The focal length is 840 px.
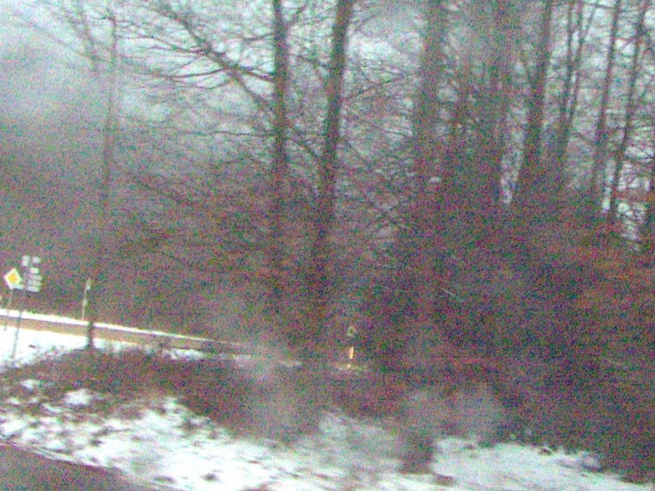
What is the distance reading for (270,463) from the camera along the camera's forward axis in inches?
404

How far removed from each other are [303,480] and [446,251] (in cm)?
294

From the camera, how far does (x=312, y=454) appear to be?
473 inches

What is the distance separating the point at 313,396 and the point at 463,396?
25.6 ft

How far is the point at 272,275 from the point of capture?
47.6 ft

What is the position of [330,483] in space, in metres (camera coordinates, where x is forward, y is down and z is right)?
(9.24, 2.55, 0.03)

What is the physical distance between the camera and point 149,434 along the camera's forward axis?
37.7 feet

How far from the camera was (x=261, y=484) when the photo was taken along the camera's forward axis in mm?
9224

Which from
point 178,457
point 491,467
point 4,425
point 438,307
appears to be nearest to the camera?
point 178,457

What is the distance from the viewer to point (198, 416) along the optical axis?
12.9 m

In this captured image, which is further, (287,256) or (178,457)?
(287,256)

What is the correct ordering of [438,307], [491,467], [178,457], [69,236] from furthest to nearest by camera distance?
[69,236]
[491,467]
[438,307]
[178,457]

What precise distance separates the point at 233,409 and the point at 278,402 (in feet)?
2.94

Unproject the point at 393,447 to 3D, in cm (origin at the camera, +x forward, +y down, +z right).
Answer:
(1296, 305, 104)

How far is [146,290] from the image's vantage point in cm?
1446

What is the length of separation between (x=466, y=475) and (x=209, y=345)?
528cm

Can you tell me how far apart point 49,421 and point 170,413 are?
5.24 feet

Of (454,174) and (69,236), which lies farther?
(69,236)

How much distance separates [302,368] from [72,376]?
4.54 metres

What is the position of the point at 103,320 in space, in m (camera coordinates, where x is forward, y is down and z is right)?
(15.76, 1.34, -3.93)

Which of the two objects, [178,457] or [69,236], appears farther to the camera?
[69,236]

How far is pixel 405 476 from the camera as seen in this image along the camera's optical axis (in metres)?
9.89

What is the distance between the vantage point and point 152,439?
11.0 m
